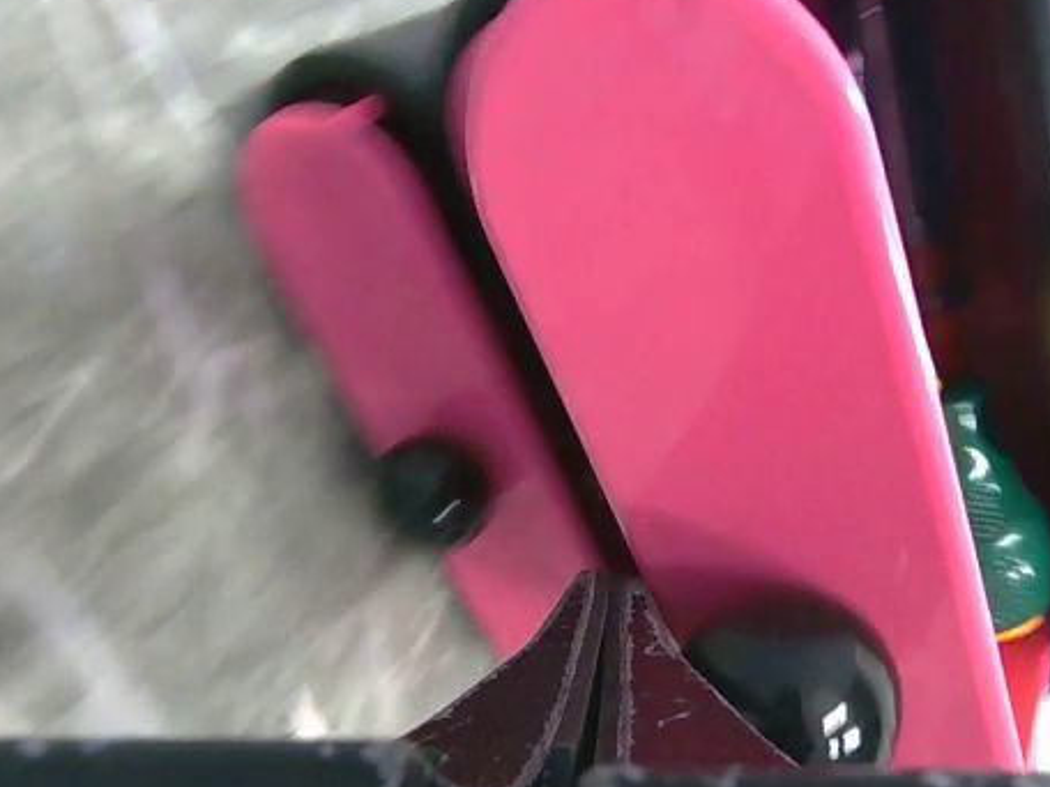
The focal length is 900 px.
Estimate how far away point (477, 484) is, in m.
0.220
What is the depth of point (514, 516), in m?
0.234
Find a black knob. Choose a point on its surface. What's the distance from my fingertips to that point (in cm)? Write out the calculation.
Where the fingertips would meet: at (614, 594), depth ≈ 14.9 cm
Black knob: at (431, 479), depth ≈ 21.3 cm
Ahead = object depth − fingertip depth = 21.3 − 14.9 = 6.4 cm
Right of the fingertips ≈ -4.6 cm
Down from the fingertips ≈ -1.9 cm
Total distance = √(ahead² + right² + down²) = √(6.4² + (-4.6)² + (-1.9)²) = 8.1 cm
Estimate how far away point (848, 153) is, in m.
0.103
